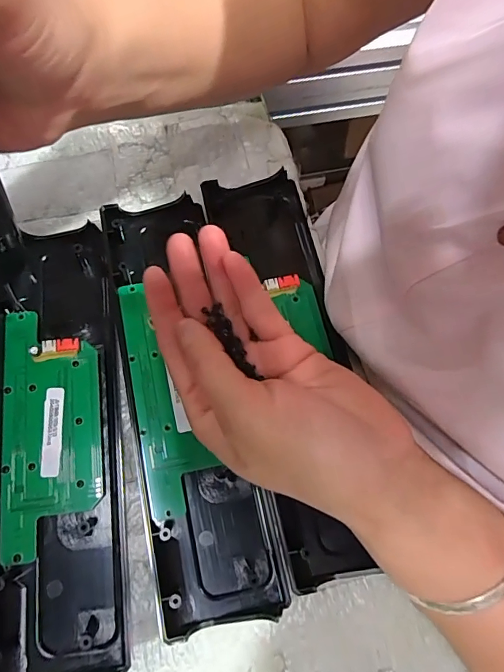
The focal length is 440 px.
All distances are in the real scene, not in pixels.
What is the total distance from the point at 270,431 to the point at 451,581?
0.301ft

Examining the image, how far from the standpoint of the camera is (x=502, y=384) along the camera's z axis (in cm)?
16.3

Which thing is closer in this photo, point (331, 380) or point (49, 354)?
point (331, 380)

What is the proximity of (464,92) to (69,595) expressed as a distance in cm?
27.9

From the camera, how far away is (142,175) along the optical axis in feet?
1.000

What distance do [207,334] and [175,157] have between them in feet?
0.598

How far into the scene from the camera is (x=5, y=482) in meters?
0.222

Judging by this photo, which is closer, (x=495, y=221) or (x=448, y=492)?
(x=495, y=221)

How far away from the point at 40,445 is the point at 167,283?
0.118 meters

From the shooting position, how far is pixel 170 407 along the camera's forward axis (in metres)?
0.251

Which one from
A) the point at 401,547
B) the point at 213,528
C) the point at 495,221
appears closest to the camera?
the point at 495,221

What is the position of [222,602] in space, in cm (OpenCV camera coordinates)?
(-1.8, 14.0, 23.2)

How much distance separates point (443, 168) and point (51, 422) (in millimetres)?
222

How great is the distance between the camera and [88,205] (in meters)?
0.291

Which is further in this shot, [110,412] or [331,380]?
[110,412]

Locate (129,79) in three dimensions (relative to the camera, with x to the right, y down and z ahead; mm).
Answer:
(-52, -107, 175)

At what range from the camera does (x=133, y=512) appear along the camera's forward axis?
0.241 metres

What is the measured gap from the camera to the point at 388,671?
0.242m

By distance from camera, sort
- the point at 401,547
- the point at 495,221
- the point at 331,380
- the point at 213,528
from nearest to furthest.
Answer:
the point at 495,221, the point at 401,547, the point at 331,380, the point at 213,528

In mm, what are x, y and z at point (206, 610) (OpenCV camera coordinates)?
(-26, 143, 229)

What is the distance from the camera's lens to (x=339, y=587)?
24.9cm

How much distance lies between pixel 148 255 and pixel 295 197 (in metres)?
0.115

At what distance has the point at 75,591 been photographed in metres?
0.222
